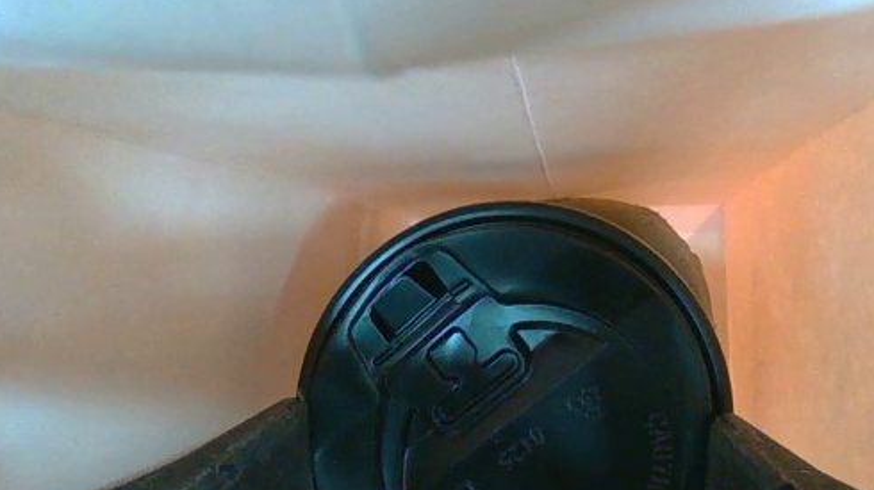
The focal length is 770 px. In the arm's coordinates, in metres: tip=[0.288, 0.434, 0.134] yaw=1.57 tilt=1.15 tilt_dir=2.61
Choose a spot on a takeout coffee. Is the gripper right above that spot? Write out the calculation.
Takeout coffee: at (514, 416)
Going straight down, the gripper lands at: (509, 423)
Error right in the picture ≈ -0.002 m
Error up in the picture ≈ 0.002 m
Picture right, in the arm's axes = (cos(yaw), sin(yaw)) = (cos(1.57), sin(1.57)) = (0.001, 1.000)
Picture up, in the arm's axes = (-sin(yaw), cos(yaw)) = (-1.000, 0.001)
Move = error right × picture right + error up × picture up = -0.002 × (0.001, 1.000) + 0.002 × (-1.000, 0.001) = (-0.002, -0.002) m
Goal = tip + move = (0.288, 0.434) + (-0.002, -0.002) = (0.286, 0.432) m
Distance to move = √((-0.002)² + (-0.002)²) = 0.003 m
Lined up (within 0.02 m)? 0.003 < 0.02, so yes
